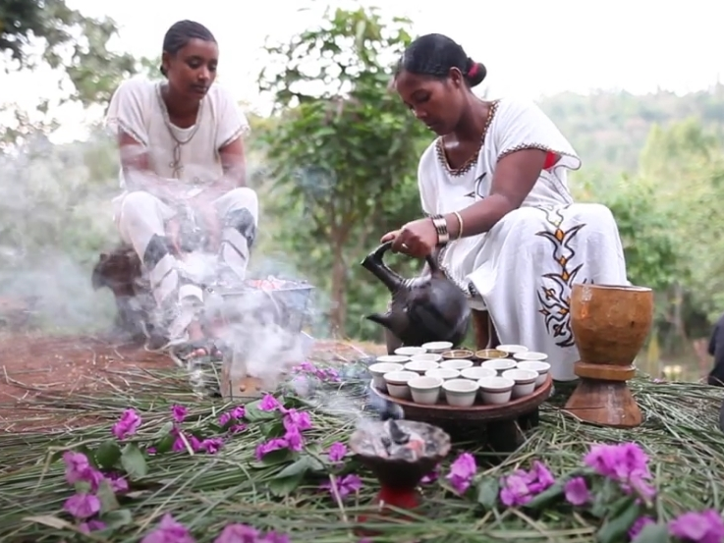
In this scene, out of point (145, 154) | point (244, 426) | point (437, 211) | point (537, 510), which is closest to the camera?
point (537, 510)

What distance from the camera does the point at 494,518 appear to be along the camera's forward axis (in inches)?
55.4

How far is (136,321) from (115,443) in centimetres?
259

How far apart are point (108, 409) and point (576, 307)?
176 centimetres

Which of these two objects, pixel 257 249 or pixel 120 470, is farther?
pixel 257 249

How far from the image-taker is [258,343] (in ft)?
8.68

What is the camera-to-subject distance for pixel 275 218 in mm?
5779

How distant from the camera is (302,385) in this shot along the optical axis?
8.33 feet

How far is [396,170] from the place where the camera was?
5153 millimetres

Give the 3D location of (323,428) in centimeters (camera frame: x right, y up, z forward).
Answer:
(-12, -50, 206)

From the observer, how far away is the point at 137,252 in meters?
3.70

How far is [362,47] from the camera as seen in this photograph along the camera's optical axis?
195 inches

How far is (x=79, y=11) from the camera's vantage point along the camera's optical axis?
5.32 m

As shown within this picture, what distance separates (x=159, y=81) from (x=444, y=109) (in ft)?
6.15

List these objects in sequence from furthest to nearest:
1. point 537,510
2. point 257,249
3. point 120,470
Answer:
point 257,249 → point 120,470 → point 537,510

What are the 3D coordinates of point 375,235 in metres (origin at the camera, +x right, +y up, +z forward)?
(0.12, 0.32, 5.61)

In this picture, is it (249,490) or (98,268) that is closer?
(249,490)

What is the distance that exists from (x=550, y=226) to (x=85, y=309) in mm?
3578

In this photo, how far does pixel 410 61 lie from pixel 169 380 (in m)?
1.75

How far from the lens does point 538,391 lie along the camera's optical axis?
73.0 inches

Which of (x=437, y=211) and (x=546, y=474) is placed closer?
(x=546, y=474)

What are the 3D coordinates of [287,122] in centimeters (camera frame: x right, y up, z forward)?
(-59, 118, 517)

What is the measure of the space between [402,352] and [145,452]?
83cm
